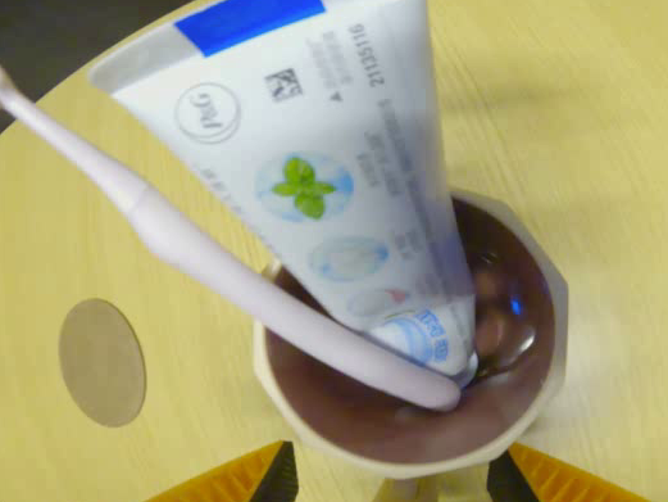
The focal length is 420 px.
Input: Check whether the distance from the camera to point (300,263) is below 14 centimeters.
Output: yep
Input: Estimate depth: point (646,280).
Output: about 16.0 centimeters
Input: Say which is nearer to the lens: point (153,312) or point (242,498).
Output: point (242,498)
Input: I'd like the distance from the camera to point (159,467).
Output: about 21.0 centimeters
